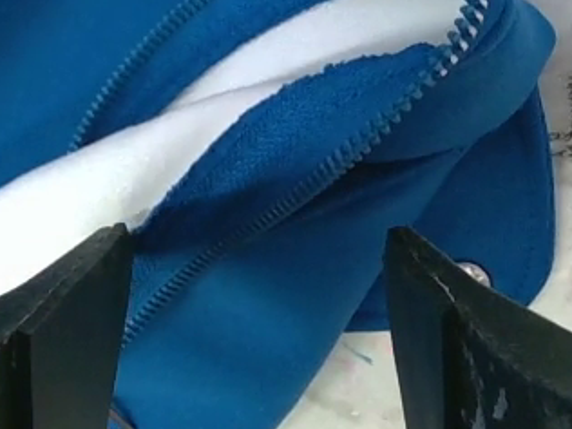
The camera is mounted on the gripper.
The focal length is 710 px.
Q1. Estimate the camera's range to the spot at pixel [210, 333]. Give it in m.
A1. 0.177

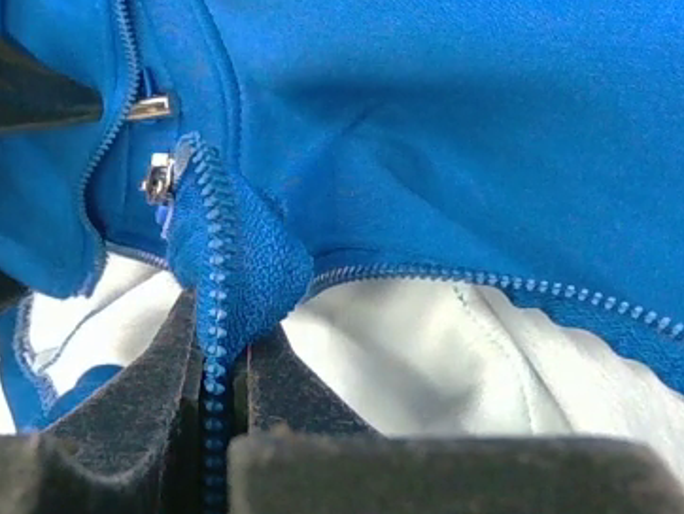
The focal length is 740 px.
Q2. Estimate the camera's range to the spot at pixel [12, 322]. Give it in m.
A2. 0.287

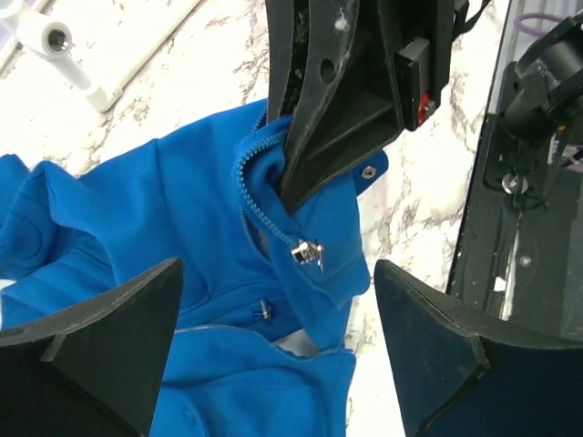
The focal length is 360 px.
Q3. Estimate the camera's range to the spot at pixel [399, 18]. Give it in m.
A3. 0.131

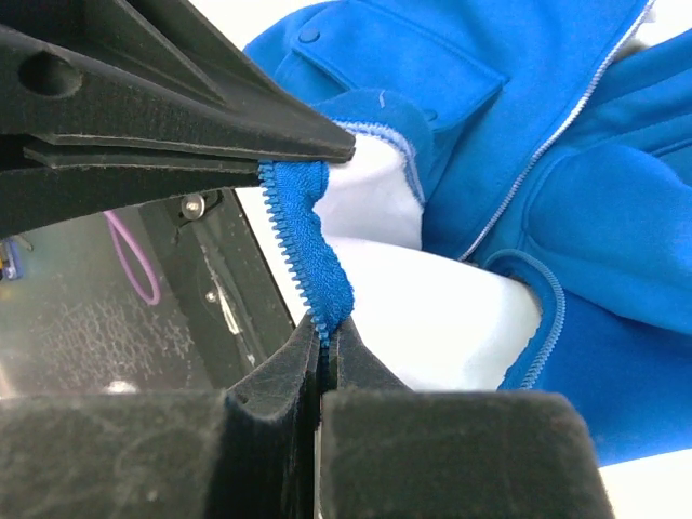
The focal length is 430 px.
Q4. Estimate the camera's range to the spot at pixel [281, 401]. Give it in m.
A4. 0.071

